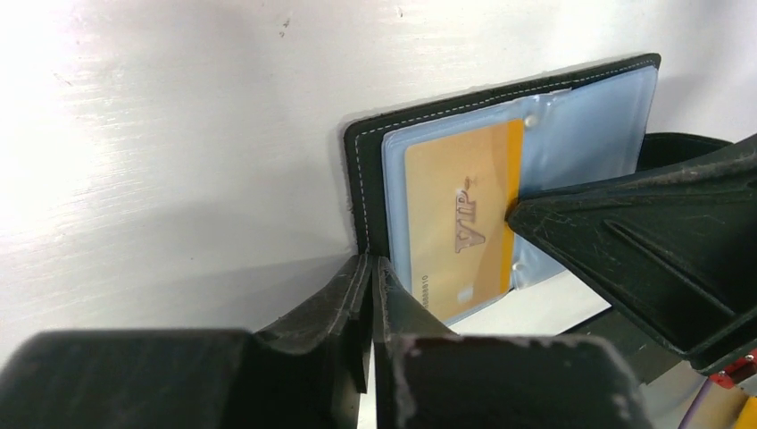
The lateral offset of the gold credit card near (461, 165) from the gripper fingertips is 3.4 centimeters right.
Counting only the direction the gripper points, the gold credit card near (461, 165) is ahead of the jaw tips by 2.7 centimeters.
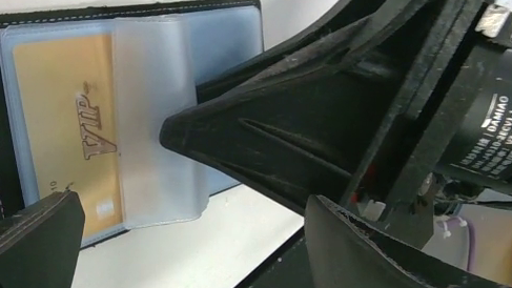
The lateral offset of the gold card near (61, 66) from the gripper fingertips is 5.3 centimeters left.
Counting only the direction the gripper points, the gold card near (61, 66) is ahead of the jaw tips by 5.7 centimeters.
